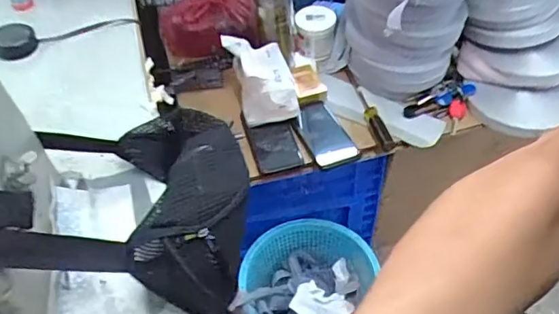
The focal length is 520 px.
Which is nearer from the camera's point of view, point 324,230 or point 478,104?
point 478,104

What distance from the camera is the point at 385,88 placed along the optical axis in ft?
3.022

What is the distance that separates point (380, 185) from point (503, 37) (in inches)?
13.82

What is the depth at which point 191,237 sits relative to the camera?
41.0cm

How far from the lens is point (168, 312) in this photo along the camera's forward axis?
1.422 ft

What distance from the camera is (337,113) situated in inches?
36.43

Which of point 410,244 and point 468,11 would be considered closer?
point 410,244

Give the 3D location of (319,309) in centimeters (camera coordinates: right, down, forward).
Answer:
(7.9, 29.7, 101.1)

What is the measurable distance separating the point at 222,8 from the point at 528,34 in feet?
1.884

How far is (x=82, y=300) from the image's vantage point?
0.430m

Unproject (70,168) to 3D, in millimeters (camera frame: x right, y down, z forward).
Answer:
(-215, 12, 534)

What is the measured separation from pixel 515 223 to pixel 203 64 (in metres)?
0.784

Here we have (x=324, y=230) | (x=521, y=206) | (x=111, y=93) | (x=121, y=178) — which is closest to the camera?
(x=521, y=206)

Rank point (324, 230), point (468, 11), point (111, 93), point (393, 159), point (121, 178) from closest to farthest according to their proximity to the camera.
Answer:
point (121, 178), point (111, 93), point (468, 11), point (393, 159), point (324, 230)

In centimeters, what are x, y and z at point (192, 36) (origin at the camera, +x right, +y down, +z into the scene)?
(-16.7, -23.2, 100.1)

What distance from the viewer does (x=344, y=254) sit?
1.075 meters

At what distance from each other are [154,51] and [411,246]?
0.838m

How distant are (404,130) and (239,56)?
314 mm

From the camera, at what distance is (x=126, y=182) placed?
0.515 meters

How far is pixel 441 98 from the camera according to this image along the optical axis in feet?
3.041

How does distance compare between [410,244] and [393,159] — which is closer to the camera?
[410,244]

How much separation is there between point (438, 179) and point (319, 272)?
327mm

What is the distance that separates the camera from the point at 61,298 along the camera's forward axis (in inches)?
16.70
